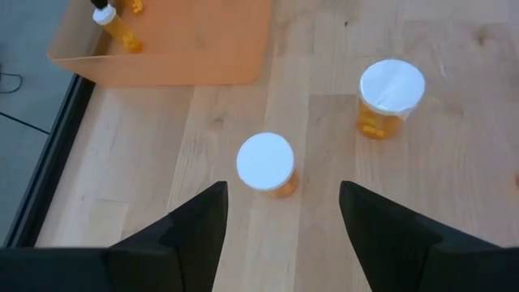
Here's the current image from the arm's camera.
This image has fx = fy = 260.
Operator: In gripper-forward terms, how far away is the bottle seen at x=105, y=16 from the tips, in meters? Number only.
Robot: 0.245
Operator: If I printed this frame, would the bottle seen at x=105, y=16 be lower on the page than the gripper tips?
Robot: nope
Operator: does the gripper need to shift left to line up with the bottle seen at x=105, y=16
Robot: yep
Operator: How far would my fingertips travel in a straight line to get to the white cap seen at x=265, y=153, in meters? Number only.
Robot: 0.091
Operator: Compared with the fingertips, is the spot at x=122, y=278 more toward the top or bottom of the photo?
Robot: bottom
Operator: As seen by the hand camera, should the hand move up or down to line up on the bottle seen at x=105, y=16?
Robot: up
